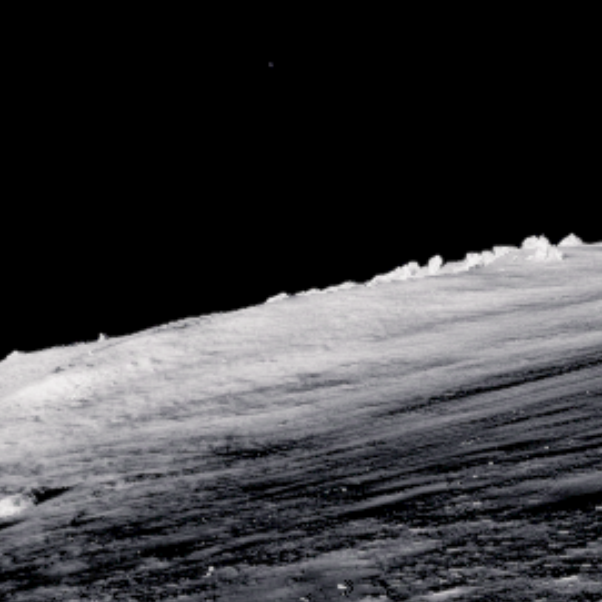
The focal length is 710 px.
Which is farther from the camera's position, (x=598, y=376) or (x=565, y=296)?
(x=565, y=296)

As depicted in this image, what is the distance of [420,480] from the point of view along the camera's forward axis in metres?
7.90

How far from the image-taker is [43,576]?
7.91 m

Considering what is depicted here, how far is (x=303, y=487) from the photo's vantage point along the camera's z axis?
1032 centimetres

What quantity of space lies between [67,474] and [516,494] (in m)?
29.2

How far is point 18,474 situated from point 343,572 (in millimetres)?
35169

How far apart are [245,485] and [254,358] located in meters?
50.4

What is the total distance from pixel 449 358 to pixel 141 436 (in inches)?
778

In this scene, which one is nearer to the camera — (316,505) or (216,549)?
(216,549)

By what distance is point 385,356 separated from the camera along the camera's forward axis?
52602 mm

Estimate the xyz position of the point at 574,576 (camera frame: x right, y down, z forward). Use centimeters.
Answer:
(125, 131, 349)

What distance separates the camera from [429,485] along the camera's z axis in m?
7.41

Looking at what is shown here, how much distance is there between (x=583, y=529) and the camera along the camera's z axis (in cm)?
428

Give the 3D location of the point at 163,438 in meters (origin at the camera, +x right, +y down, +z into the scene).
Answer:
(-7.63, 7.68, 37.66)

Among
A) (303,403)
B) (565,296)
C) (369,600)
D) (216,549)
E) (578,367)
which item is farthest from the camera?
(565,296)

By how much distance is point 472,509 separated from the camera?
560cm

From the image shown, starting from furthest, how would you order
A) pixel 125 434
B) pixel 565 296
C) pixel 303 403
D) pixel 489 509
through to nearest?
pixel 565 296, pixel 125 434, pixel 303 403, pixel 489 509

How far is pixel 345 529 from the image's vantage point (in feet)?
19.9

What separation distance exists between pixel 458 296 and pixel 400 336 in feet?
63.3

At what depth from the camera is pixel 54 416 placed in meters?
59.1

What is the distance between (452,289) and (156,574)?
7785 cm

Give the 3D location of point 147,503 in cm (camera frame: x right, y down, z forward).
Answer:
(-352, 466, 1555)

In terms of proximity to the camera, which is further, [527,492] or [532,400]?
[532,400]
